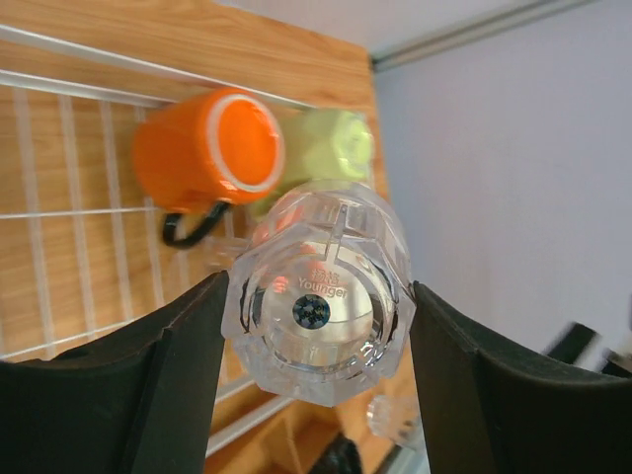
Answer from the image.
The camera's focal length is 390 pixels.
The real width of the orange mug is roughly 78mm.
In the real world, the longest dimension of the orange mug is about 114mm.
Ranking the dish rack and the orange mug by depth, the farther comes out as the dish rack.
